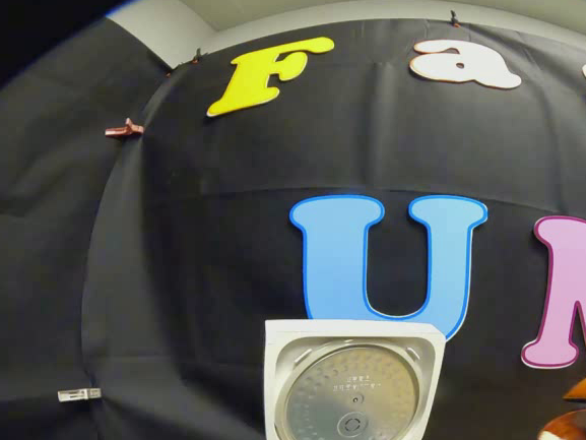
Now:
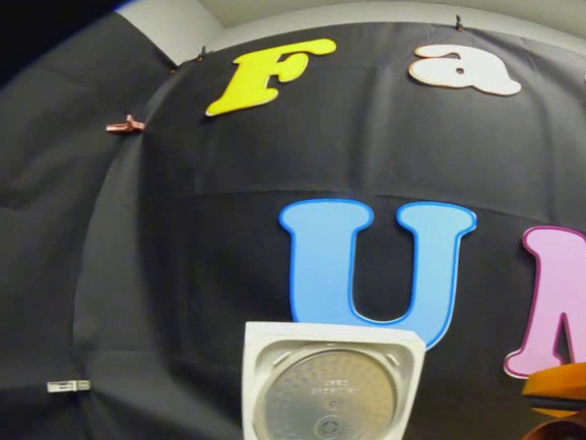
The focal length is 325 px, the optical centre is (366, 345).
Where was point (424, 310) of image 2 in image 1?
[440, 302]
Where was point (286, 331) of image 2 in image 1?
[306, 328]
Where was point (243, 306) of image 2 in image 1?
[256, 306]
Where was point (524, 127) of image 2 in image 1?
[528, 119]
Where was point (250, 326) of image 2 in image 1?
[269, 325]
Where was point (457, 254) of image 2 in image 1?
[470, 246]
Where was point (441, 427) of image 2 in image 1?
[460, 421]
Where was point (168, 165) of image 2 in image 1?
[171, 167]
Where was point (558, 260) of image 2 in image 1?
[569, 249]
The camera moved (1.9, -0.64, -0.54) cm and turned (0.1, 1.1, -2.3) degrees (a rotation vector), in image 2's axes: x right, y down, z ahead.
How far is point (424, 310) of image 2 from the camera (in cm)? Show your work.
Same point in image 1: (440, 302)
Lens distortion: too large to triangulate
Estimated depth ≈ 55.1 cm
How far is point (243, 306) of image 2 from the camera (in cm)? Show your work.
Same point in image 1: (256, 306)
Lens distortion: too large to triangulate
Estimated depth ≈ 59.5 cm
